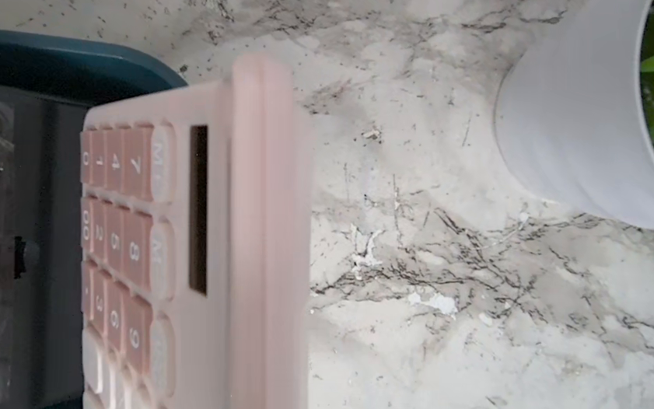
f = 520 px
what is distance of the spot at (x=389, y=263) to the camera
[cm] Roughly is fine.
32 centimetres.
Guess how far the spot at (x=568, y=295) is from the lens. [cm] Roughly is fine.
36 centimetres.
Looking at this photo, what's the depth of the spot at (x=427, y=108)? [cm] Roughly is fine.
33 centimetres.
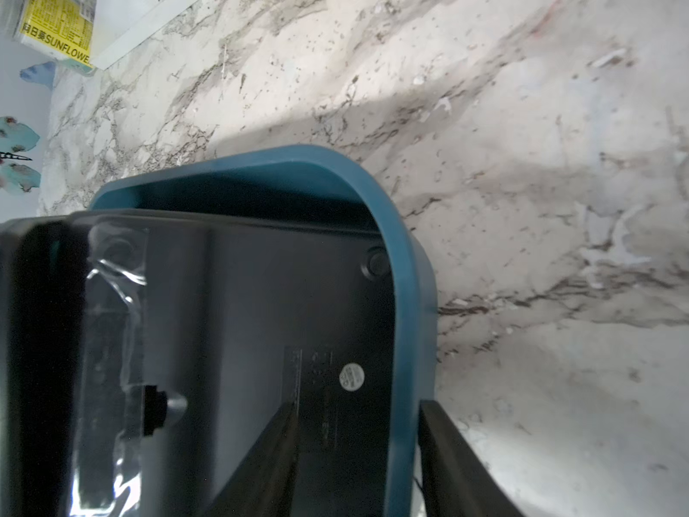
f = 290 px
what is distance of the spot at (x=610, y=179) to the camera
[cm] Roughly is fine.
10 centimetres.
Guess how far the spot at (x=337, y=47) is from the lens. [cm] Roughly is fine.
18 centimetres.
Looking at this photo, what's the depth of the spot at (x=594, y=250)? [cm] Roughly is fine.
10 centimetres.
